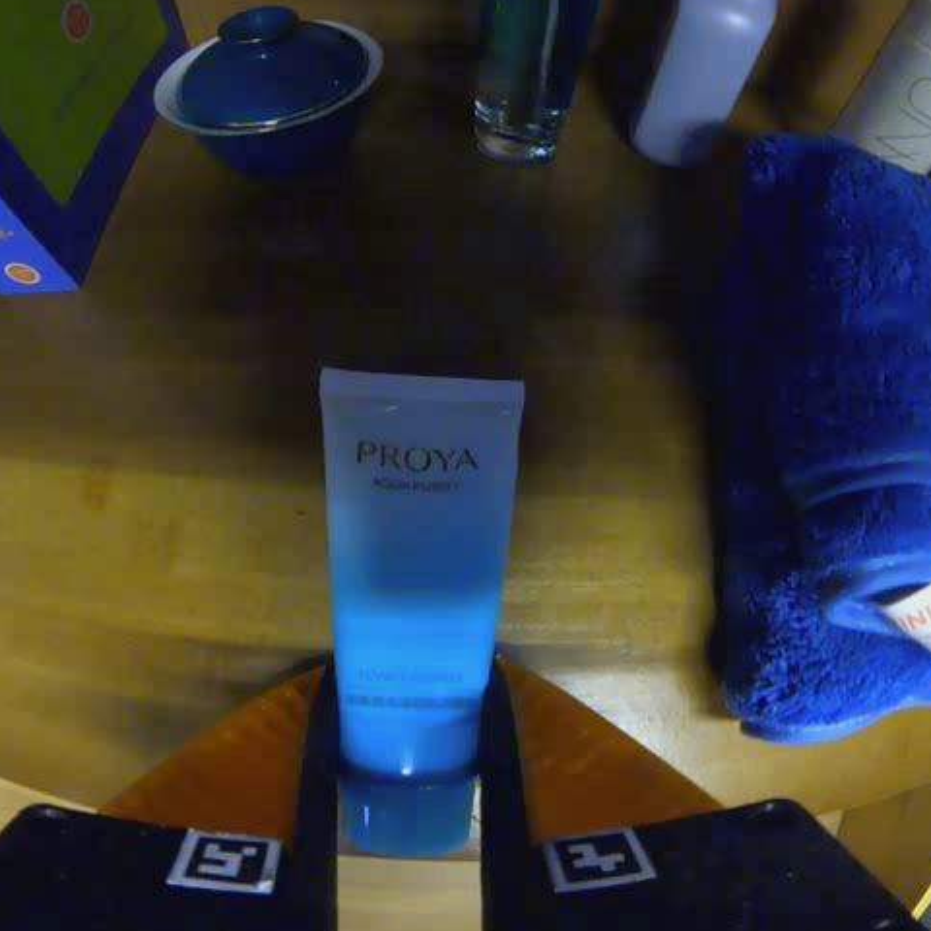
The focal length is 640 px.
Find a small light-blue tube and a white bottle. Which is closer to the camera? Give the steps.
Small light-blue tube: at (423, 433), depth ≈ 10.9 cm
White bottle: at (699, 35), depth ≈ 13.8 cm
Comparison: 10.9 < 13.8
Answer: small light-blue tube
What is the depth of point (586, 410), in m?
0.171
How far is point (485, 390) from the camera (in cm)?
10.8
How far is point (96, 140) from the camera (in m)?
0.178
